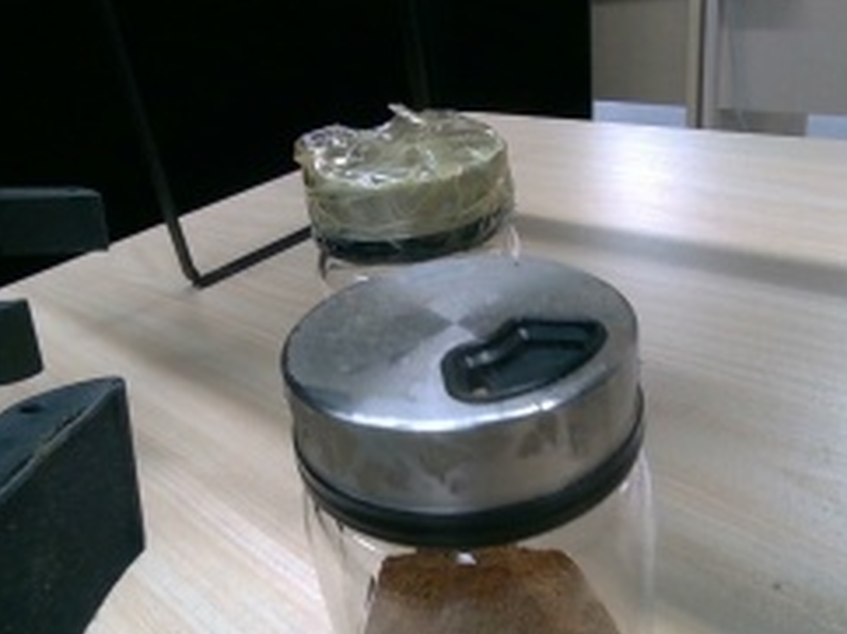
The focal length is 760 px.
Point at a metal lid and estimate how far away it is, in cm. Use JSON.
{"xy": [460, 366], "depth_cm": 10.7}
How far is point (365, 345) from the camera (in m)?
0.116
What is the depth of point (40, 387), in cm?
35.1
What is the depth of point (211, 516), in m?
0.254
